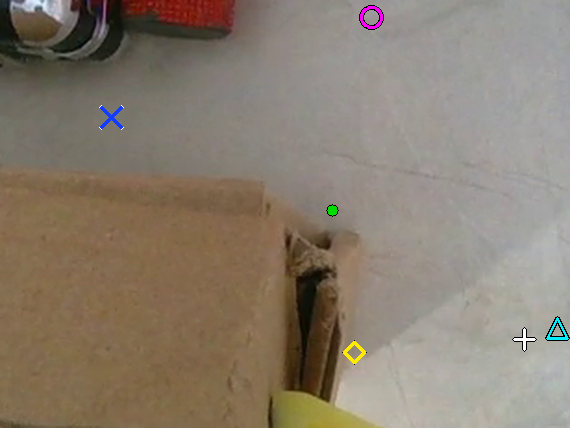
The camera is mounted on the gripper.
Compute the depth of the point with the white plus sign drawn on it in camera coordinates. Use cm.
around 24.9 centimeters
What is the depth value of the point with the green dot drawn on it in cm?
around 25.9 centimeters
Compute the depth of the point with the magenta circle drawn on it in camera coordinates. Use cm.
around 25.3 centimeters
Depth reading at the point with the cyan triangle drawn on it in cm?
around 24.7 centimeters
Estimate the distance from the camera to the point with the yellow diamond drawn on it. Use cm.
around 26.0 centimeters
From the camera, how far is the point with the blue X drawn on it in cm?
around 27.3 centimeters
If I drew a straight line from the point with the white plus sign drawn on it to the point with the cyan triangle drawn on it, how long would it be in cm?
around 1.1 centimeters
